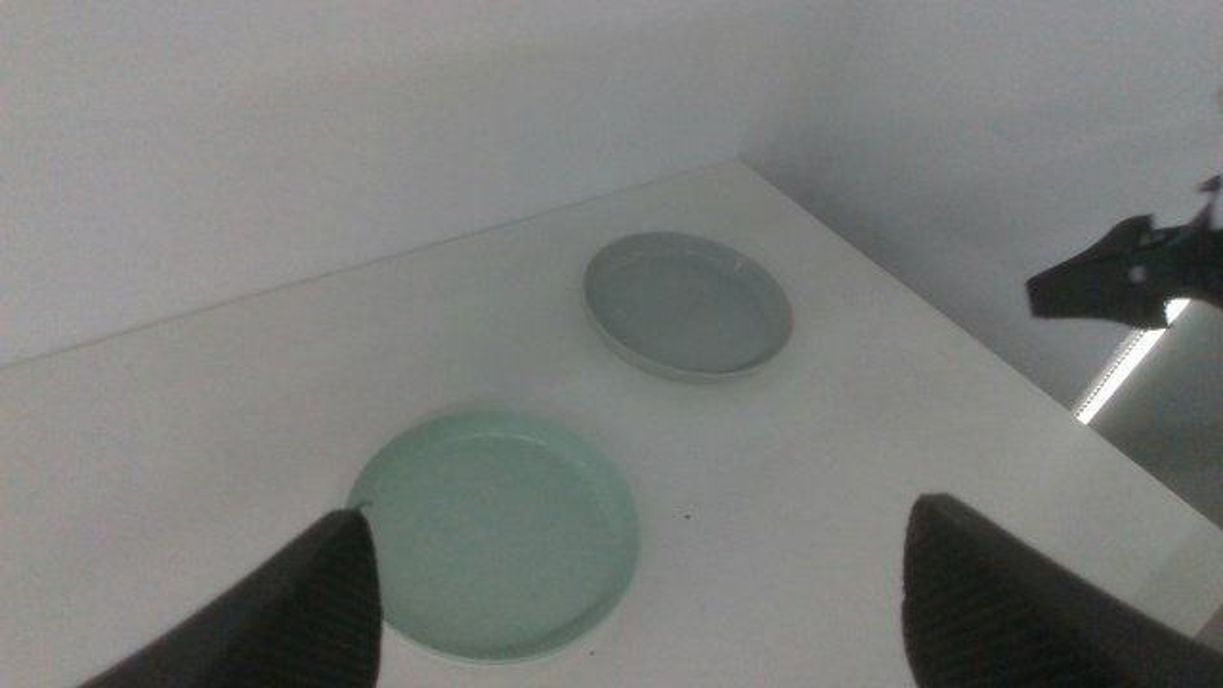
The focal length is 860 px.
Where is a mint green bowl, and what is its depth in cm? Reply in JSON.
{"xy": [493, 499], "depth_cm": 57.8}
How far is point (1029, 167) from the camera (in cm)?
82.5
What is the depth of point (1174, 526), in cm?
65.5
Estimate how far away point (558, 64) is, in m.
0.719
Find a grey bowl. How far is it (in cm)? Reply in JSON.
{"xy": [690, 306], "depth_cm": 74.1}
